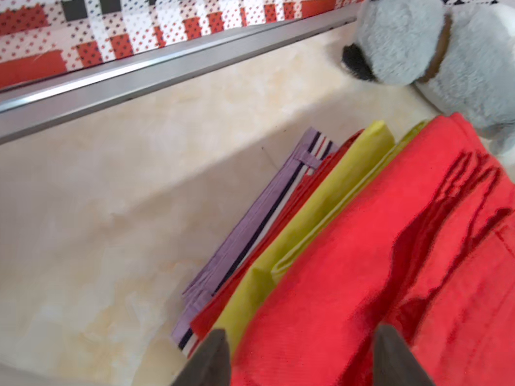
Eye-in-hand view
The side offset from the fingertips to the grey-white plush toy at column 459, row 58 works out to 18.1 centimeters right.
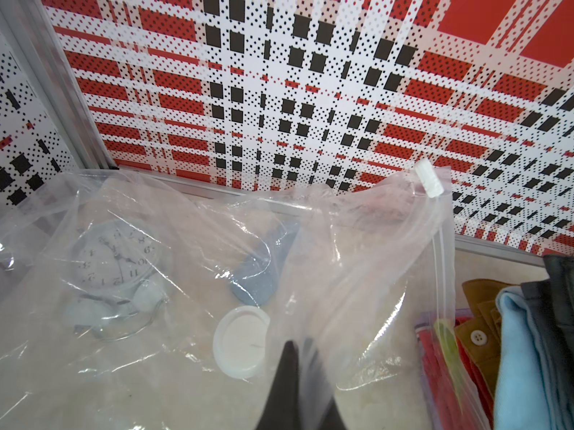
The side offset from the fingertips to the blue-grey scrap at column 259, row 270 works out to 5.7 centimeters left.
